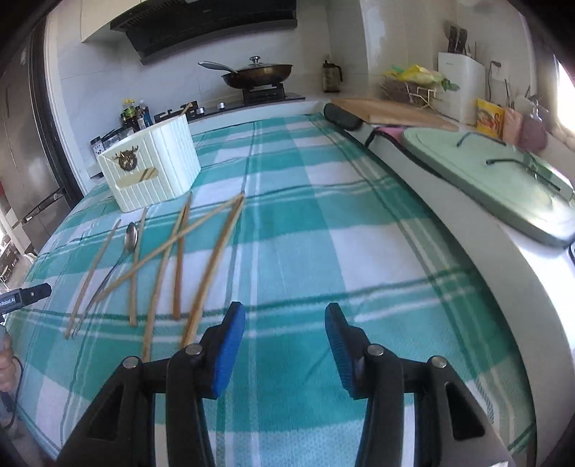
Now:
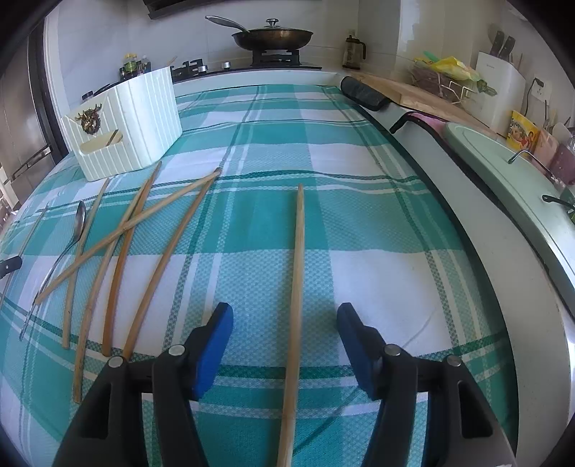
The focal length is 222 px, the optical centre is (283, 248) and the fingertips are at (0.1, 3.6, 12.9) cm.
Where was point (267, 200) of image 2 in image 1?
[282, 208]
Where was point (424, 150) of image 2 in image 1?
[390, 155]
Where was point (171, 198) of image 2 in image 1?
[211, 214]
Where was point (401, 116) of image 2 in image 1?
[371, 132]
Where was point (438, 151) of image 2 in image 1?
[399, 154]
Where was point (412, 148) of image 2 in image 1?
[382, 155]
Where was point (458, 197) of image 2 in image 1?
[418, 184]
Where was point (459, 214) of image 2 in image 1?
[421, 194]
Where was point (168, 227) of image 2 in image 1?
[213, 233]
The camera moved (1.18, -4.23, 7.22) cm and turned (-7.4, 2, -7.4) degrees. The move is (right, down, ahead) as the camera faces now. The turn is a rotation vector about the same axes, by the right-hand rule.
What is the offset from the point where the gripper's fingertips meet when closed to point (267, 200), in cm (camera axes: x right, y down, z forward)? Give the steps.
Same point in image 1: (282, 208)
Lens distortion: small
With the camera's turn undone = (282, 208) rotated by (7.4, -2, 7.4) degrees = (281, 177)
Shift in y = 177 - 200 = -23 px
Pixels from centre = 177 - 248 = -71 px
Depth = (focal length * move down - pixels from centre * move ahead) / shift = (222 * (-4.23) - (-71) * 7.22) / (-23) = (-939.06 - (-512.62)) / (-23) = -426.44 / (-23) = 18.5 cm
Right of the camera = (x - centre x) * depth / focal length = (267 - 283) * 18.5 / 222 = -1.3 cm
Down from the camera = (y - centre y) * depth / focal length = (200 - 248) * 18.5 / 222 = -4.0 cm
Offset = (right, down, depth) - fingertips = (-1.3, -4.0, 18.5) - (0.1, 3.6, 12.9) = (-1.4, -7.6, 5.6) cm
Between the fingers? no
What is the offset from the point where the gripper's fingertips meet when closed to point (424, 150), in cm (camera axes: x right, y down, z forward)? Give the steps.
Same point in image 1: (390, 155)
Lens distortion: too large to triangulate
Estimated depth ~ 18.4 cm
Right of the camera ~ 15.1 cm
Down from the camera ~ -10.5 cm
Offset = (right, down, depth) - fingertips = (15.1, -10.5, 18.4) - (0.1, 3.6, 12.9) = (15.0, -14.1, 5.5) cm
Between the fingers? no
